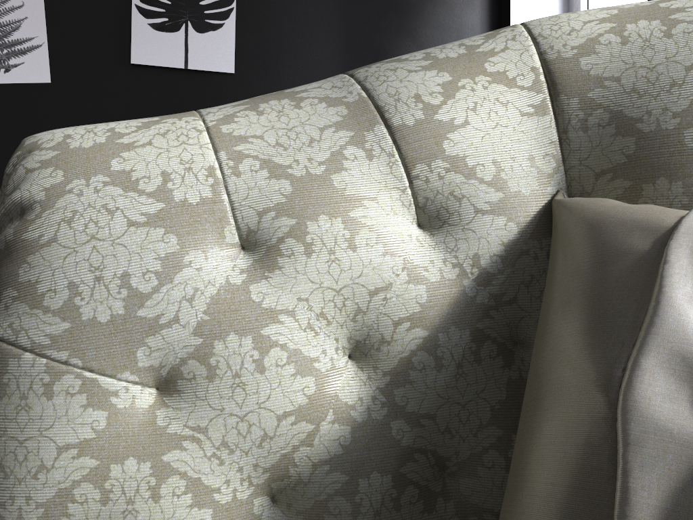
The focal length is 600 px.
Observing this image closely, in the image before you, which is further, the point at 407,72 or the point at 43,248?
the point at 407,72

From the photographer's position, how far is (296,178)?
2.30 feet

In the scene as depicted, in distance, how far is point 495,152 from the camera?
0.73 m

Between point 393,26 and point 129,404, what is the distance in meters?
2.42

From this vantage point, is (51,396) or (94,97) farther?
(94,97)

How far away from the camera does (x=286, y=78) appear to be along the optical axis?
8.33 ft

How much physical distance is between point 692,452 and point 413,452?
0.33 meters

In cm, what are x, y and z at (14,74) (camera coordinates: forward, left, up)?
(226, 125, 75)

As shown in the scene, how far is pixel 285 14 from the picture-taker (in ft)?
8.30

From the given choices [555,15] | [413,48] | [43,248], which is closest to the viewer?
[43,248]

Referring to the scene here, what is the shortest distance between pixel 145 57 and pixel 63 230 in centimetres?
198

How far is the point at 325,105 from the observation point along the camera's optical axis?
2.56 ft

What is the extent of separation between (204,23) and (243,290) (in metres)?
2.09

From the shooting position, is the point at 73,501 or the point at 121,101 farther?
the point at 121,101

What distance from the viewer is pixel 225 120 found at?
760mm

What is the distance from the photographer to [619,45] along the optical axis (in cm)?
74

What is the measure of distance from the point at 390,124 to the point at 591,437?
44cm

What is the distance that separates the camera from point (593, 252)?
1.91ft

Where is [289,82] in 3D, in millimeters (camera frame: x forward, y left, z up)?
(2543, 240, 804)

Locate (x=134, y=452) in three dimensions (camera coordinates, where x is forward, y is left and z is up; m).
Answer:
(0.61, 0.22, -0.18)

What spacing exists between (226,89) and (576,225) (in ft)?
6.90

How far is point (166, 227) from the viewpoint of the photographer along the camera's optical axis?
0.65 m

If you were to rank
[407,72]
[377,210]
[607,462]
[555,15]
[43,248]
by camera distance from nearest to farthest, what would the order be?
[607,462]
[43,248]
[377,210]
[407,72]
[555,15]
